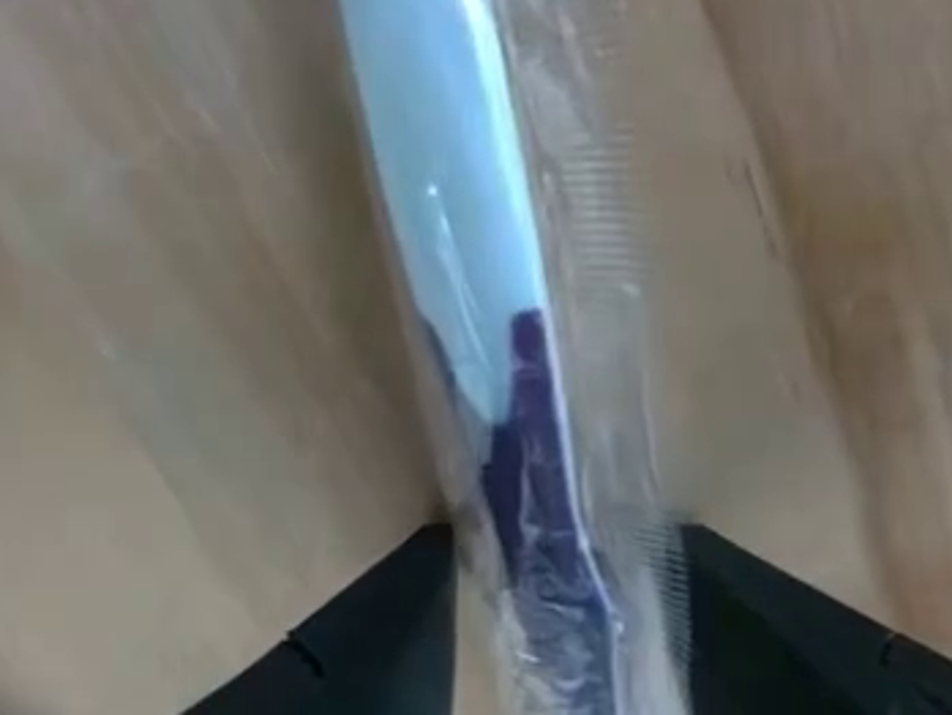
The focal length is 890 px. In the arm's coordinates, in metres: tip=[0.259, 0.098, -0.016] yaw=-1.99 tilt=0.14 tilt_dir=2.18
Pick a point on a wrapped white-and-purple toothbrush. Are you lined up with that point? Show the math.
Wrapped white-and-purple toothbrush: at (500, 402)
Where the gripper would land: (583, 569)
Error right in the image ~ -0.009 m
Error up in the image ~ 0.028 m
Image right, in the arm's axes = (cos(yaw), sin(yaw)) = (cos(-1.99), sin(-1.99)) = (-0.407, -0.913)
Image up, in the arm's axes = (-sin(yaw), cos(yaw)) = (0.913, -0.407)
Move = error right * image right + error up * image up = -0.009 * (-0.407, -0.913) + 0.028 * (0.913, -0.407) = (0.029, -0.003) m
Target = tip + move = (0.259, 0.098) + (0.029, -0.003) = (0.288, 0.095) m
Distance to move = sqrt(0.029**2 + (-0.003)**2) = 0.029 m
Lined up (within 0.02 m)? 0.029 >= 0.02, so no
